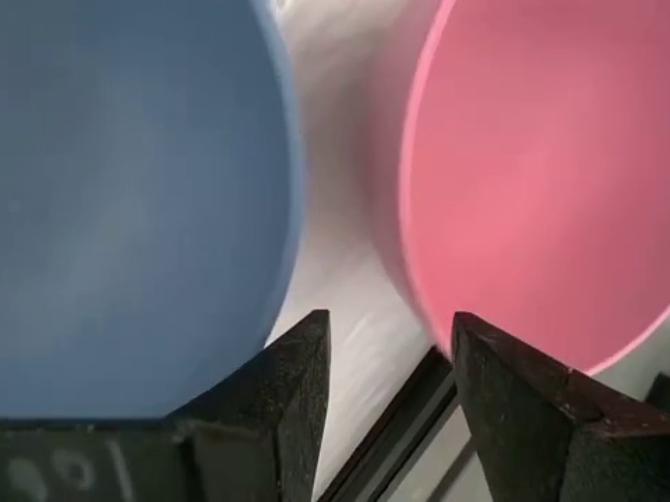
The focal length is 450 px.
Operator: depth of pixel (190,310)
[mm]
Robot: about 128 mm
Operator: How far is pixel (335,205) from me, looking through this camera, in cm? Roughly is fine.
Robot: about 18 cm
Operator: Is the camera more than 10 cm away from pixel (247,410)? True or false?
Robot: false
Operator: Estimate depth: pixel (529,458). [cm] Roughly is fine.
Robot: about 7 cm
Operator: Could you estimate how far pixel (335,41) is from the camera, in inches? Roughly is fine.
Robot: about 6 in
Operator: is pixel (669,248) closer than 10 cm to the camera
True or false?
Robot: false
